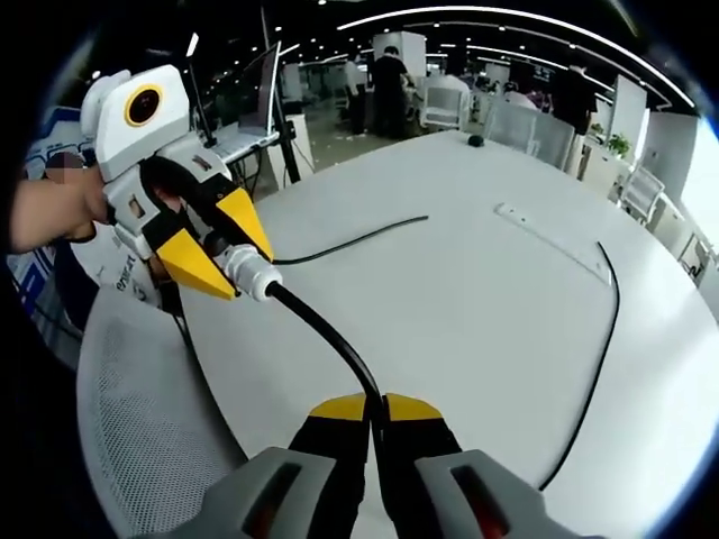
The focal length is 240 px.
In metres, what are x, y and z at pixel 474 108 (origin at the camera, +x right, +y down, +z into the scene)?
(2.070, -3.346, 3.424)

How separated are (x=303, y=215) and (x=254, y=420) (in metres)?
0.38

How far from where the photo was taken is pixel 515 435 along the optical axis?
0.560 feet

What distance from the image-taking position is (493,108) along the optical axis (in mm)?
800

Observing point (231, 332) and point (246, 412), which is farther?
point (231, 332)

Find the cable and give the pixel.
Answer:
[327,332]

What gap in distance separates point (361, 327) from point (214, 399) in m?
0.23

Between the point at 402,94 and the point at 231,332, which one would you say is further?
the point at 402,94

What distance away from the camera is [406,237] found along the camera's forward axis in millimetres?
383

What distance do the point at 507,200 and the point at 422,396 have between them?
46.3 cm

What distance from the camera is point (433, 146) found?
70.7 cm

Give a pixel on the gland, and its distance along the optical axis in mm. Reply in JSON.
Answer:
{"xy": [249, 273], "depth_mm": 99}

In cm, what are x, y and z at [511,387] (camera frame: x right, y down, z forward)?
(15.6, 11.9, 20.7)

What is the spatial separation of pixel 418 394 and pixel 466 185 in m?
0.48

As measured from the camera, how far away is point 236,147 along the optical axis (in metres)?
0.44

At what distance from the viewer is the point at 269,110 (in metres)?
0.40

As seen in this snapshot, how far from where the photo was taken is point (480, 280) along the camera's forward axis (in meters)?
0.31

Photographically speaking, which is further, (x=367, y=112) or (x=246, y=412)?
(x=367, y=112)

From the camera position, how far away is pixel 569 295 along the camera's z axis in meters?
0.27
